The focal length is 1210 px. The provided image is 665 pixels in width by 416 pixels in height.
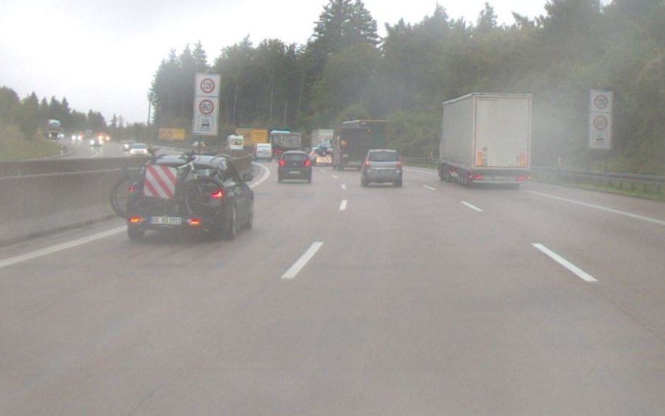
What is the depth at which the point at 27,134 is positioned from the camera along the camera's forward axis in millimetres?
18180

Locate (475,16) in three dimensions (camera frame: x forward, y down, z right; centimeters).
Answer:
(5000, -767, 600)

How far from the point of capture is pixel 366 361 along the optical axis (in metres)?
9.08

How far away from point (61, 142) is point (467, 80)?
33896 millimetres

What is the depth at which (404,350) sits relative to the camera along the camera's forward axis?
9546 mm

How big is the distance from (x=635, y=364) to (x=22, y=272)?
9.48 m

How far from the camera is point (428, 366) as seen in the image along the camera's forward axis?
28.7 ft

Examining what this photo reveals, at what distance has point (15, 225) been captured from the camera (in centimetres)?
1807

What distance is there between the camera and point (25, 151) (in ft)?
59.4

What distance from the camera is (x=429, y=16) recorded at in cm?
5023

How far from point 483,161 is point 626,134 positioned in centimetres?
1368

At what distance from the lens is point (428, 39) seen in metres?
50.4

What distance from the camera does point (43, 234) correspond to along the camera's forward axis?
1823 cm

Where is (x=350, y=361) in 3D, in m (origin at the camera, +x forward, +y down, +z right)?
(9.14, 1.10, 0.14)

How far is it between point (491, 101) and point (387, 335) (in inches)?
1608

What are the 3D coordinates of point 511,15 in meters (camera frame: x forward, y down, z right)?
(49.96, -7.72, 7.50)
